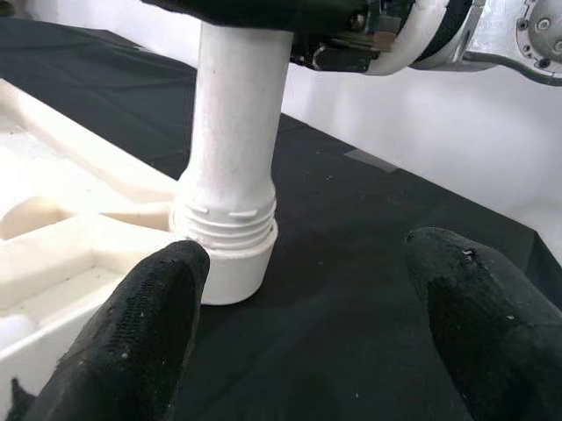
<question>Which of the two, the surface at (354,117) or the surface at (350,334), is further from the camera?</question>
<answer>The surface at (354,117).</answer>
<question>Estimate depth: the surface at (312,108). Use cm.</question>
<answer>Approx. 47.5 centimetres.</answer>
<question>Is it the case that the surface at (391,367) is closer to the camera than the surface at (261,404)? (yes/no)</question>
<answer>No.</answer>
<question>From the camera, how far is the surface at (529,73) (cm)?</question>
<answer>Approx. 17.3 centimetres.</answer>
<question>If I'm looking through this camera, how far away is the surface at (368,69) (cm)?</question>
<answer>Approx. 16.3 centimetres.</answer>
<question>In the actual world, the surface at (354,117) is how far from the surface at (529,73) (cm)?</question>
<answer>Approx. 27.8 centimetres.</answer>
